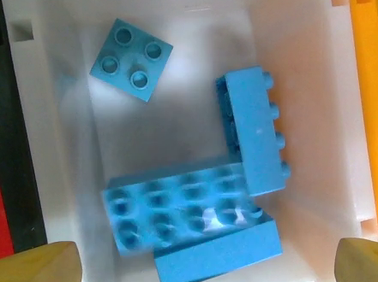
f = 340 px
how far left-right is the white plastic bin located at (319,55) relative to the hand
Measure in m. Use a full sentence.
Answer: Relative to the jaws, the side-to-side position of the white plastic bin located at (319,55) is 0.045 m right.
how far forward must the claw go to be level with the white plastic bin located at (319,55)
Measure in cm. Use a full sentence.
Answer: The white plastic bin located at (319,55) lies ahead of the gripper tips, along the gripper axis, by 6.5 cm.
